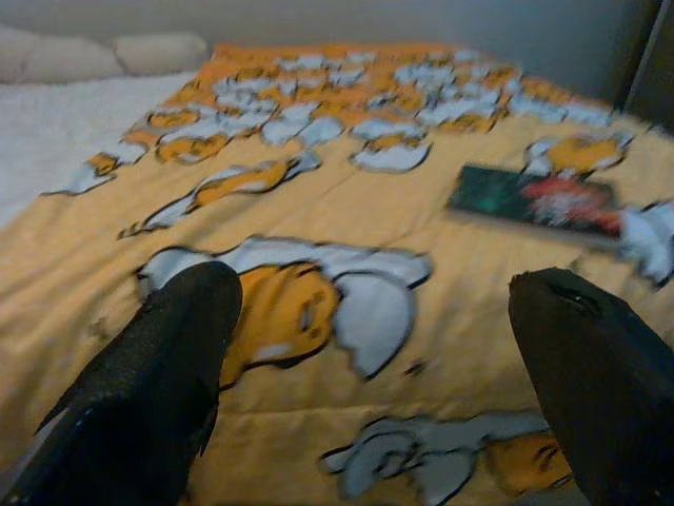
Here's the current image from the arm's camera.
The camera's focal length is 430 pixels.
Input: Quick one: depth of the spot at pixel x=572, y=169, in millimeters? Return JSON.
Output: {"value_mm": 629}
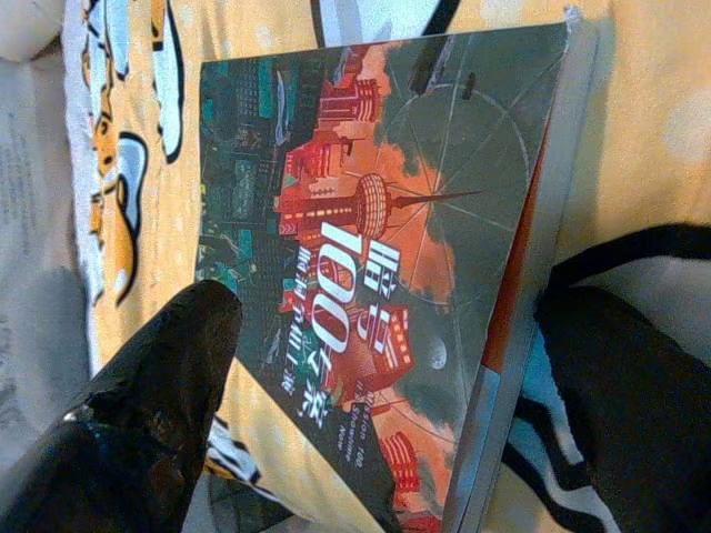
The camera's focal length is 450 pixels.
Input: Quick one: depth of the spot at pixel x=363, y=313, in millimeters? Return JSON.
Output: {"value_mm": 131}
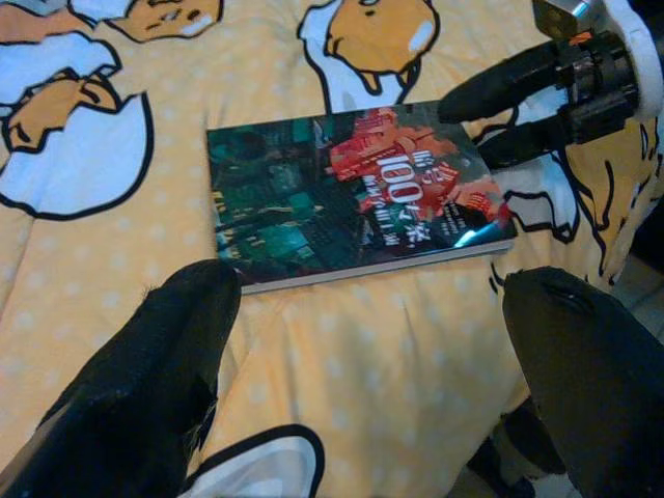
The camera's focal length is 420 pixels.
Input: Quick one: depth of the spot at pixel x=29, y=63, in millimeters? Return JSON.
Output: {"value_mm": 388}
